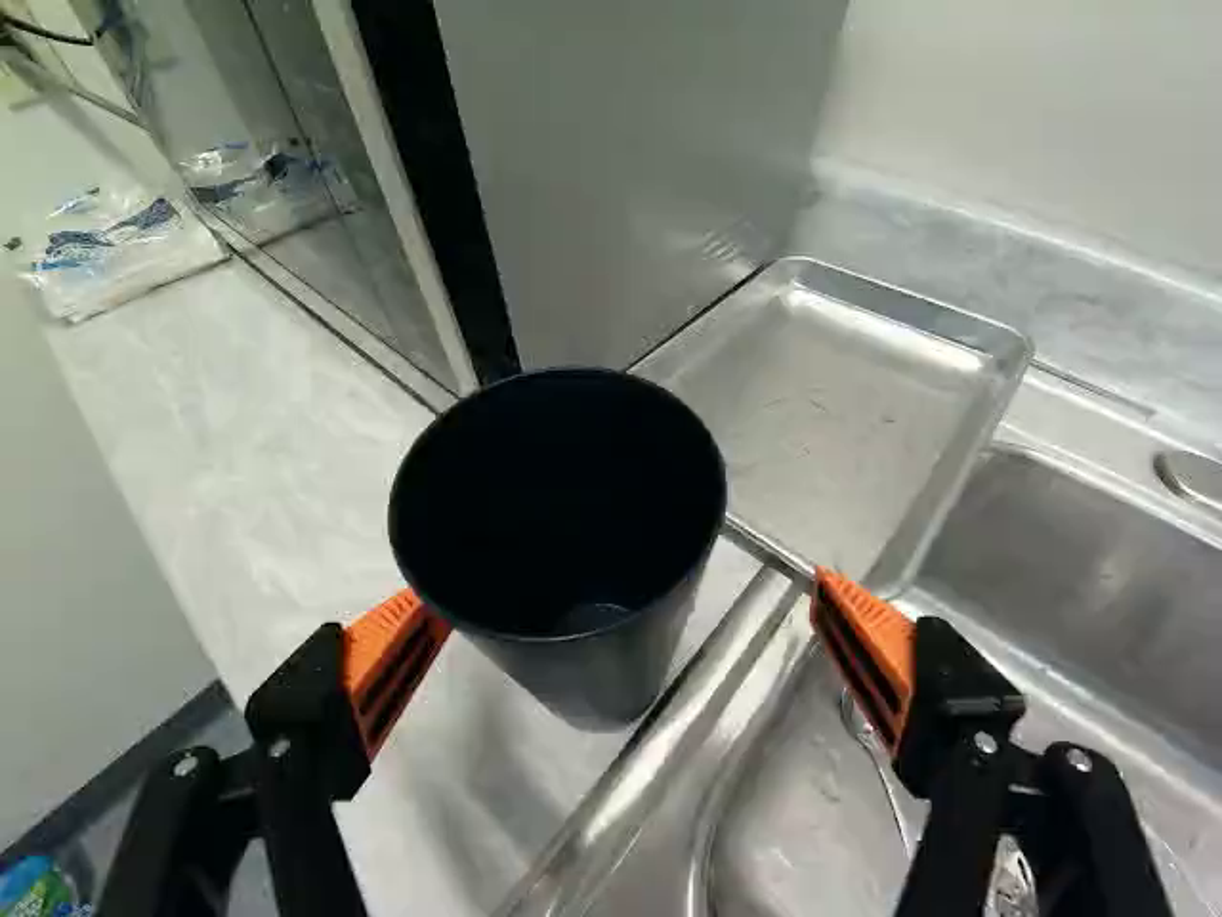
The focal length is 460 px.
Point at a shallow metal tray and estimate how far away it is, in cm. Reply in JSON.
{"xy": [850, 396], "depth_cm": 37.6}
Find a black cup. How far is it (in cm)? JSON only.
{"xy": [558, 505], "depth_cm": 18.5}
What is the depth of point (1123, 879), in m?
0.076
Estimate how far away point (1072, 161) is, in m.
0.337
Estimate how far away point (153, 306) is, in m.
0.470
